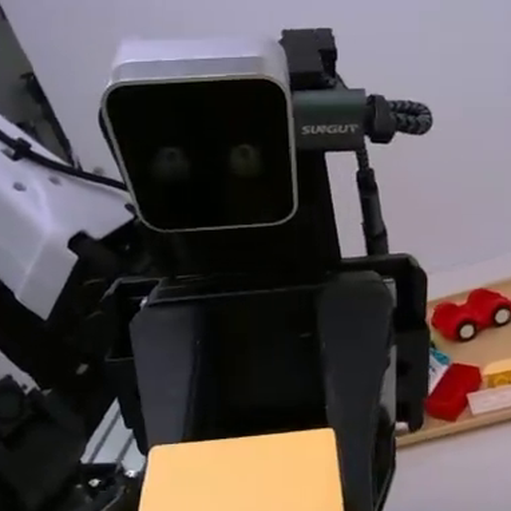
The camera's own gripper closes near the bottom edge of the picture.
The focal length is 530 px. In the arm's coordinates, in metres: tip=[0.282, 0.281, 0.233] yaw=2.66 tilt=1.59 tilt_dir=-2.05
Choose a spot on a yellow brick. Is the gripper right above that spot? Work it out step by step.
Yellow brick: pixel (241, 491)
Spot straight below the gripper: (338, 508)
Offset right in the picture ≈ -0.012 m
Offset up in the picture ≈ -0.007 m, after correcting for the viewing angle (in raw pixels, the point is above the landing spot)
Picture right, in the arm's axes = (cos(yaw), sin(yaw)) = (cos(2.66), sin(2.66)) = (-0.886, 0.463)
Picture up, in the arm's axes = (-sin(yaw), cos(yaw)) = (-0.463, -0.886)
Move = offset right * picture right + offset up * picture up = -0.012 * (-0.886, 0.463) + (-0.007) * (-0.463, -0.886) = (0.014, 0.001) m
Goal = tip + move = (0.282, 0.281) + (0.014, 0.001) = (0.296, 0.282) m
Length of the move = sqrt(0.014^2 + 0.001^2) = 0.014 m
Lined up (within 0.02 m)? 0.014 < 0.02, so yes
